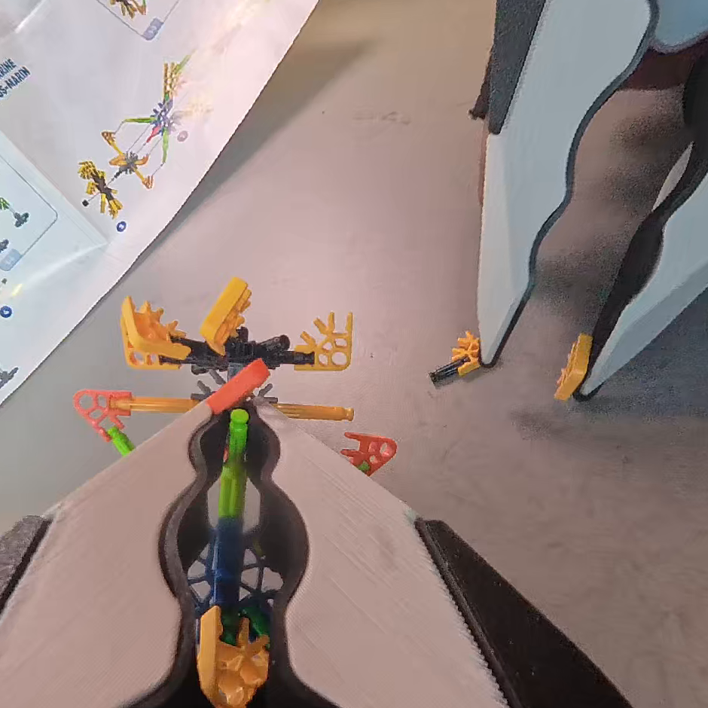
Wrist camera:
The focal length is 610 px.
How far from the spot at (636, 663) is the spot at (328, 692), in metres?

0.122 m

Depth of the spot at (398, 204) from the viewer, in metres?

0.295 m

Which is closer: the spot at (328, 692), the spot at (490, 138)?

the spot at (328, 692)

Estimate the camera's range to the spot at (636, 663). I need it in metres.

0.155 m

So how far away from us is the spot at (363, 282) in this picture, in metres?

0.271 m

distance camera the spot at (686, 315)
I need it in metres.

0.217 m

